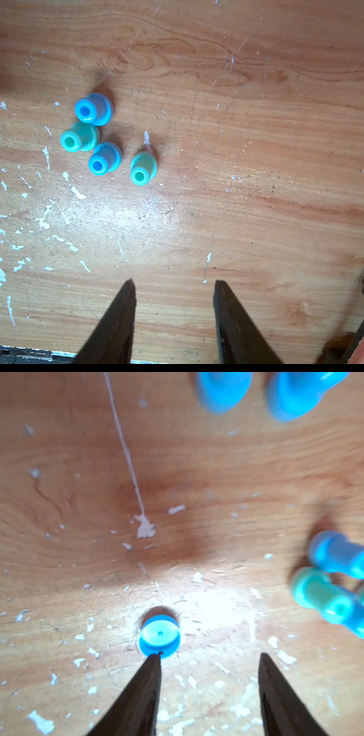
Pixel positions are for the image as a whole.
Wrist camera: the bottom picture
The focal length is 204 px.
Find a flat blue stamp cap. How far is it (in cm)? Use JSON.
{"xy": [159, 636], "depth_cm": 13.4}
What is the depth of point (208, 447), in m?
0.116
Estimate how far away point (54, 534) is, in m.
0.110
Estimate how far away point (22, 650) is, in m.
0.120
